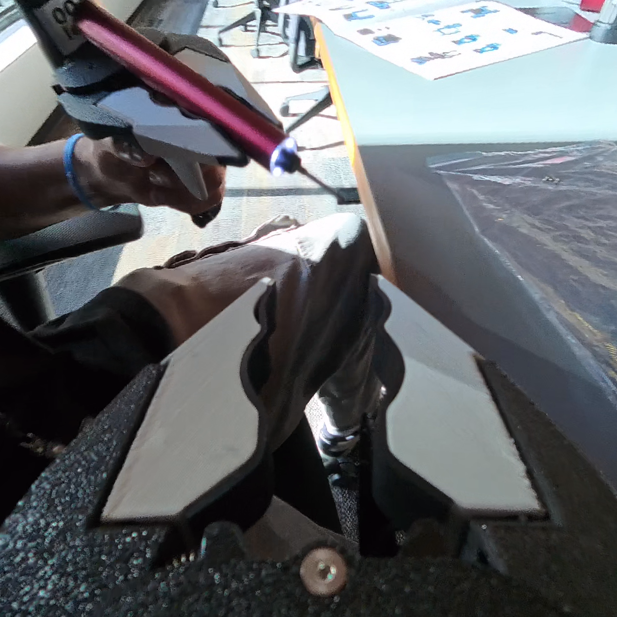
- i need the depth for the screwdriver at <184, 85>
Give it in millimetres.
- About 212 mm
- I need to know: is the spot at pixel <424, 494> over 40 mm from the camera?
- Yes
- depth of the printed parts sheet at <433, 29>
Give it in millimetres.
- About 574 mm
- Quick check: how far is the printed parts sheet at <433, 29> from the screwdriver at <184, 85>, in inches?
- About 20.6 in
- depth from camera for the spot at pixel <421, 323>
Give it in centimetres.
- About 10.6 cm
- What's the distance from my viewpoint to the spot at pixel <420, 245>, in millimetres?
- About 266 mm
